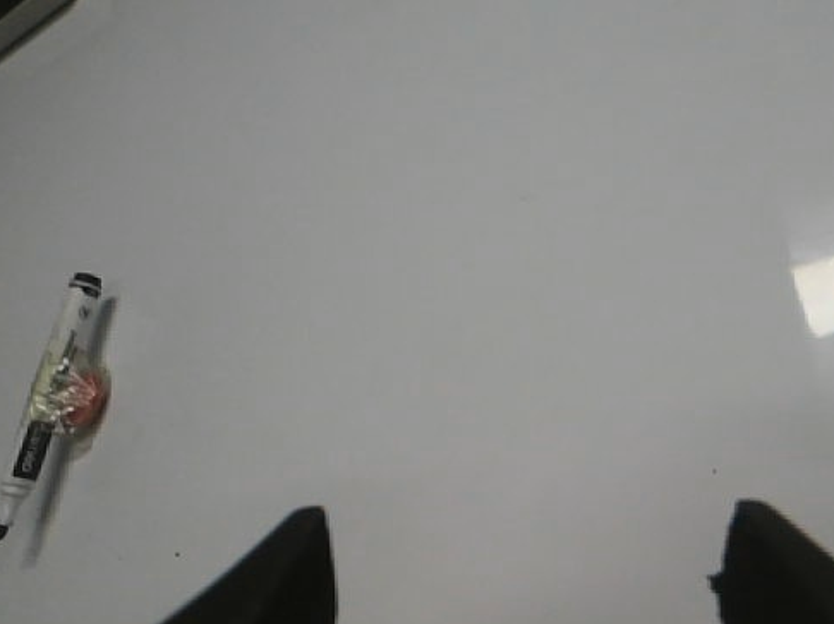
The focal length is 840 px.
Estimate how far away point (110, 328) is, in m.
0.466
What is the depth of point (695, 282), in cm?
29.0
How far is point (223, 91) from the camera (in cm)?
47.6
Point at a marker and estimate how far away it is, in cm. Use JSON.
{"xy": [40, 422], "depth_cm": 43.0}
